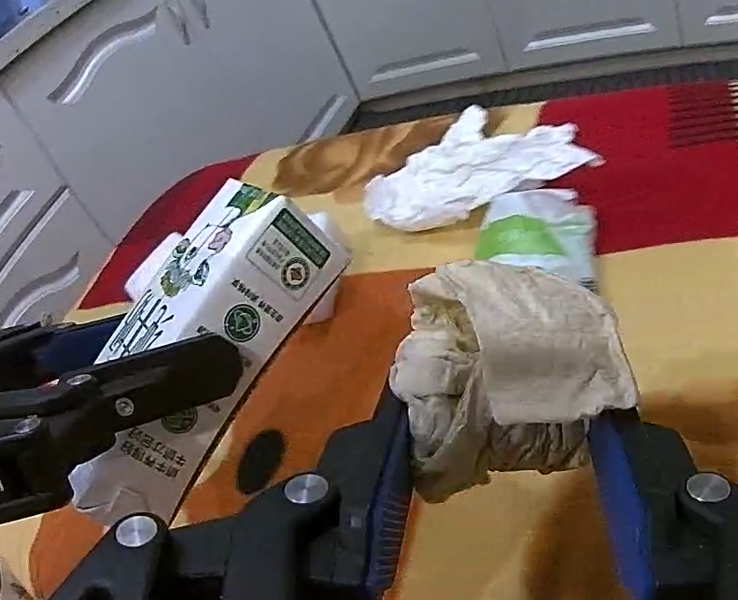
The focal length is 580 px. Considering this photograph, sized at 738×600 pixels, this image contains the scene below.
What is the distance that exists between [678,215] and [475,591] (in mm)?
191

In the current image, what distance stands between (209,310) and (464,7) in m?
1.318

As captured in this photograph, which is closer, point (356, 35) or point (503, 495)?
point (503, 495)

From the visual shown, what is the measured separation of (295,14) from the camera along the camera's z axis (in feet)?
4.257

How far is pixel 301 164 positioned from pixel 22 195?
57.4 centimetres

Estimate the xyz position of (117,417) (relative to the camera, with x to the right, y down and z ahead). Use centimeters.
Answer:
(-6.3, 2.9, 13.1)

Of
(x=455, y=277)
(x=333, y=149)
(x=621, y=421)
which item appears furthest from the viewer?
(x=333, y=149)

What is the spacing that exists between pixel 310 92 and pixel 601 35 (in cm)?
72.4

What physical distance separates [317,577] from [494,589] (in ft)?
0.432

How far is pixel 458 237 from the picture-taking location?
0.306 m

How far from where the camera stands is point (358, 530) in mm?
75

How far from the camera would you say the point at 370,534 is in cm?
7.5

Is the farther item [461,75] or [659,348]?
[461,75]

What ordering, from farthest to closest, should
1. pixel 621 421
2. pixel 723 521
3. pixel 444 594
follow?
pixel 444 594
pixel 621 421
pixel 723 521

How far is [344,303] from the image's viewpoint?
0.314 m

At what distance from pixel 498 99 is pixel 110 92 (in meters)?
0.935

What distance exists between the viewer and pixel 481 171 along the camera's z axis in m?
0.282

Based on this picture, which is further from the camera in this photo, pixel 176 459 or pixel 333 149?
pixel 333 149

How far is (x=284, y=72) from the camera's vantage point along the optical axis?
4.193ft

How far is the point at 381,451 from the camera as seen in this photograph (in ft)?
0.292

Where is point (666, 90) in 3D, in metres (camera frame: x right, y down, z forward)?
(0.183, -0.131, 0.310)

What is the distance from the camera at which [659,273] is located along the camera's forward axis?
0.229m

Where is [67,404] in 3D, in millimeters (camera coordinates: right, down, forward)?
(-68, 24, 115)
